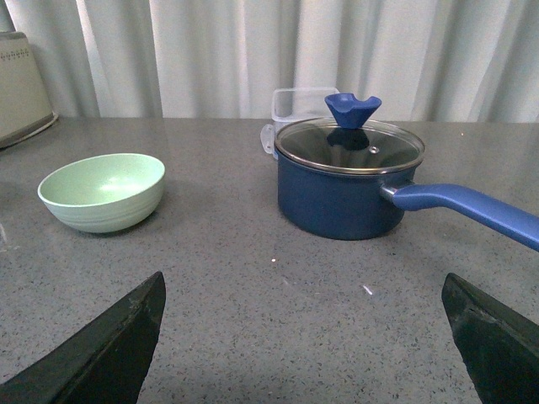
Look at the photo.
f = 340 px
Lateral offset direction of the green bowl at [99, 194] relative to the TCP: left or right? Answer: Left.
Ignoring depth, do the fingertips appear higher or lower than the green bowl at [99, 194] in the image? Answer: Lower.
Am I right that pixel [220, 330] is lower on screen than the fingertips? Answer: Yes.
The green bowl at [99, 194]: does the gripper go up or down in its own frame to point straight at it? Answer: Down.
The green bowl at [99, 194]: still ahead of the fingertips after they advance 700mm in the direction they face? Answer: No.
